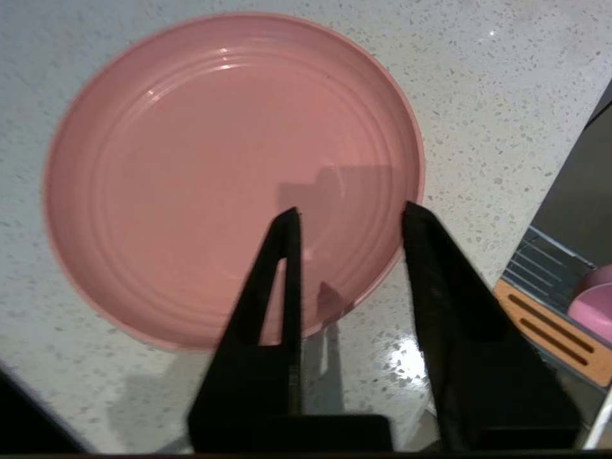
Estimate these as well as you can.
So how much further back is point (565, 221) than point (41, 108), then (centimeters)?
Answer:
34.1
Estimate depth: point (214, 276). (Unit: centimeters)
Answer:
22.0
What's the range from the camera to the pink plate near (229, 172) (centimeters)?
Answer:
24.0
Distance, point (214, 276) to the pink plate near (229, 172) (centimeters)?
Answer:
6.1
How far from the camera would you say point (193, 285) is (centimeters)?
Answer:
21.8
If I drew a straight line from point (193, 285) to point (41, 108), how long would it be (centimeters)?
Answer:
15.6
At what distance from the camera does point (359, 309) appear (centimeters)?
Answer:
21.5
